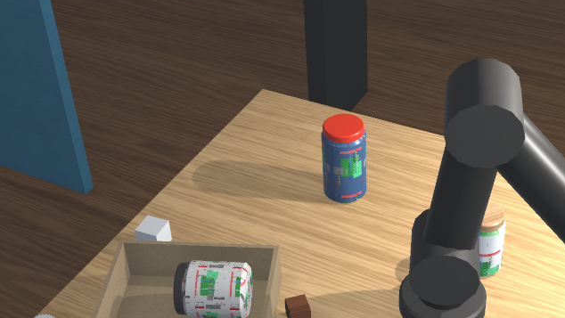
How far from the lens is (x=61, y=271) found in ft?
8.53

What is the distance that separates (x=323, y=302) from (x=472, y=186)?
1.153ft

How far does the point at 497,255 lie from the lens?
1.54 m

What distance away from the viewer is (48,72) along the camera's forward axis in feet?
8.57

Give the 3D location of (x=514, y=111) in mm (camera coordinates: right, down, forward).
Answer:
(290, -59, 1226)

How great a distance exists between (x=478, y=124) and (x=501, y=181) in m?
0.55

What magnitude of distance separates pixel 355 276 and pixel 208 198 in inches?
13.11

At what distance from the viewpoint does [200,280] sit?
147.6cm

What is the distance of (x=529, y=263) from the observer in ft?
5.21

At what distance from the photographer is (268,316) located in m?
1.45

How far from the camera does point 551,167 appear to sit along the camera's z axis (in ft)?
4.19

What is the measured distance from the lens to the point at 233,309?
1471 mm

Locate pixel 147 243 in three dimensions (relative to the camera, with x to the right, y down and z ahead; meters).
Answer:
(-0.217, 0.136, 1.567)

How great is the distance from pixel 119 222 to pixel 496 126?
1693 mm

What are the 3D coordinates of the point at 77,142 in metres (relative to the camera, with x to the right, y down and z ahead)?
(-0.578, -0.045, 2.755)

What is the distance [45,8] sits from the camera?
249.5 centimetres
